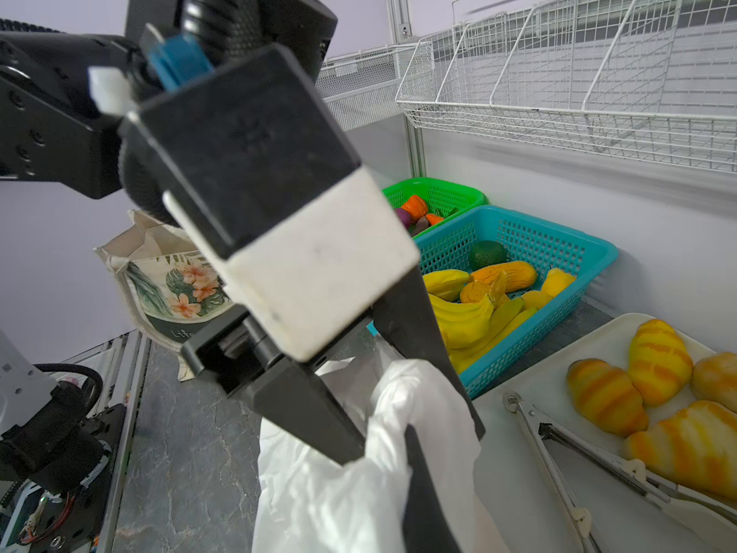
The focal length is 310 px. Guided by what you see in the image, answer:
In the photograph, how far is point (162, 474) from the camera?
0.45m

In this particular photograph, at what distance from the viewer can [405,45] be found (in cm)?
65.2

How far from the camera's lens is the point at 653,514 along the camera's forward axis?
0.27 m

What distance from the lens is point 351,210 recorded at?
0.06 m

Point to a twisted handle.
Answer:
[404, 397]

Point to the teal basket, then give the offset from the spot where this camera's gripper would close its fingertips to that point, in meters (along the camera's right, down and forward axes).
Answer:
(547, 244), offset (0.304, -0.099, 0.416)

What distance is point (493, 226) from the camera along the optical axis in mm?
597

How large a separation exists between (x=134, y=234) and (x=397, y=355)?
0.52 m

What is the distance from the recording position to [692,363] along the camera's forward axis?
344 mm

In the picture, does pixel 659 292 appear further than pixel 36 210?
No

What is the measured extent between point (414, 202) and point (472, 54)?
1.069ft

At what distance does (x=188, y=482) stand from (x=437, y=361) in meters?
0.45

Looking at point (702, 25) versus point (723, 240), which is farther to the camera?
point (723, 240)

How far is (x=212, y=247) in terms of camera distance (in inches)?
1.96

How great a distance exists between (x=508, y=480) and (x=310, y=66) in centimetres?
38.8

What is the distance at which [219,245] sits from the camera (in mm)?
49

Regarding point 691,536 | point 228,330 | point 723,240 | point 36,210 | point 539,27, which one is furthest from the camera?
point 36,210

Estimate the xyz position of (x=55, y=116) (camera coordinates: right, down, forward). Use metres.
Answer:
(-0.125, -0.060, 0.133)

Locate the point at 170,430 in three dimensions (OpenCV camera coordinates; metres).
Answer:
(-0.296, 0.216, 0.501)
